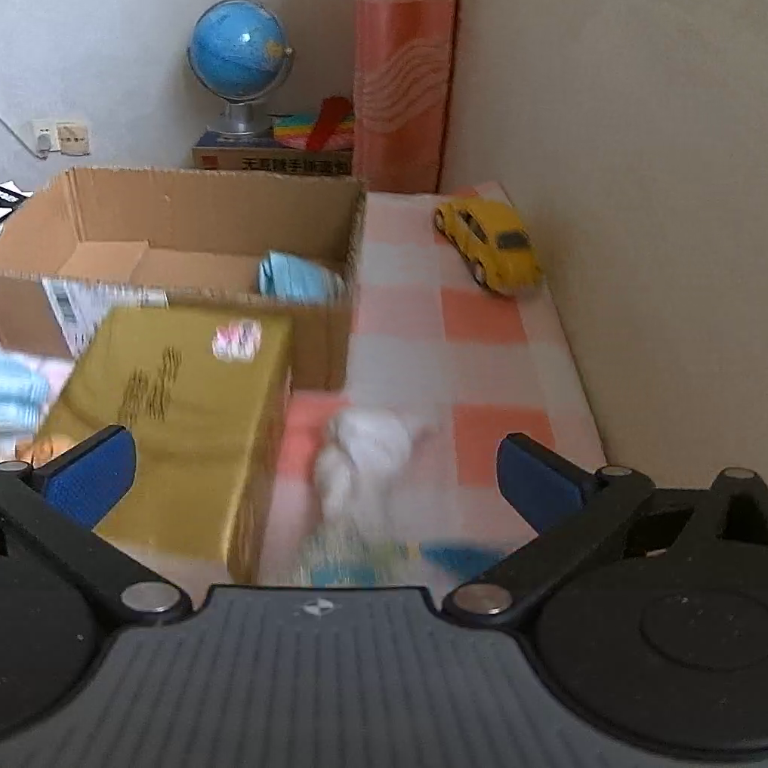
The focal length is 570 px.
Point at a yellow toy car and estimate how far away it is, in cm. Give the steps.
Position in the image: (486, 231)
Endpoints: (465, 261), (519, 219)
Size in the image = √((519 - 465)² + (261 - 219)²) = 68 px
True size ≈ 5.0 cm
Depth = focal length · true size / size in the image = 570 · 5.0 / 68 = 41.9 cm
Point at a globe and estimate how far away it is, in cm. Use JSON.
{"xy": [239, 53], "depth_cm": 99.5}
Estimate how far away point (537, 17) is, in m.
0.415
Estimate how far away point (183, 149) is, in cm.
133.2
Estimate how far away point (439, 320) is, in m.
0.362
